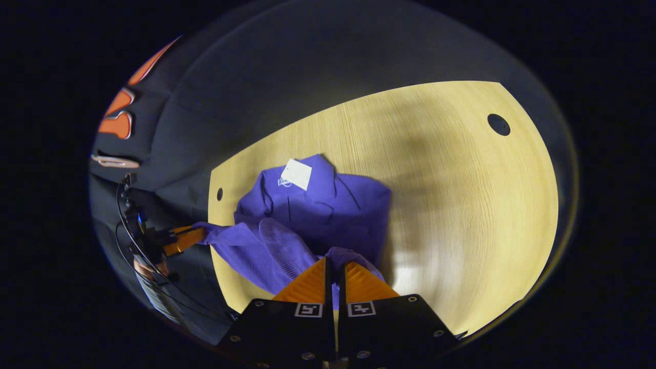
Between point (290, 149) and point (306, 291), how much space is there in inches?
13.53

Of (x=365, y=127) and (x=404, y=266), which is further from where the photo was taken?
(x=365, y=127)

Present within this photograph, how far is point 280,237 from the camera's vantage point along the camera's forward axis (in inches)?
6.78

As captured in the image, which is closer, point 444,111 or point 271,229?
point 271,229

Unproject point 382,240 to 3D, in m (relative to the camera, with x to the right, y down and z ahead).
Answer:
(0.082, 0.089, 0.232)

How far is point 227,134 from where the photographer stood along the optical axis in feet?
1.078

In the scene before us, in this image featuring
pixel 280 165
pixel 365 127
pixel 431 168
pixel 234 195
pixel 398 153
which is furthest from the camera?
pixel 234 195

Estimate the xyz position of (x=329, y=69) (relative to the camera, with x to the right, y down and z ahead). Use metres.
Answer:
(0.001, -0.207, 0.190)

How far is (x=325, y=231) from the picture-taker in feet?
0.909

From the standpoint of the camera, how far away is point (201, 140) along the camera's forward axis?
1.012ft

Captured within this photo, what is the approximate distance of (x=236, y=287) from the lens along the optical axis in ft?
1.230

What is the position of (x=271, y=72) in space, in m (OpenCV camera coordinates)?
(-0.083, -0.193, 0.170)

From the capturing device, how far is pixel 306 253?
0.520ft

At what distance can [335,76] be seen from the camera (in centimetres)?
20.9

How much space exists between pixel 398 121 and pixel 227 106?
320mm

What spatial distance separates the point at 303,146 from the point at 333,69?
7.93 inches

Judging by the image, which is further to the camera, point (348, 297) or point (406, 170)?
point (406, 170)

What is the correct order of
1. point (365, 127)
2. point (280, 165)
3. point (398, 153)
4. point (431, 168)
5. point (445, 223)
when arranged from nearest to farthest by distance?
point (445, 223), point (431, 168), point (398, 153), point (365, 127), point (280, 165)

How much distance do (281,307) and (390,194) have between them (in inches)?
8.88

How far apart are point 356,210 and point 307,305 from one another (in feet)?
0.676

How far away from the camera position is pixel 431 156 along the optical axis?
23.0 centimetres

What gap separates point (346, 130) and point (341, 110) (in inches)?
2.57

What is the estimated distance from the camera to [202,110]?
201mm
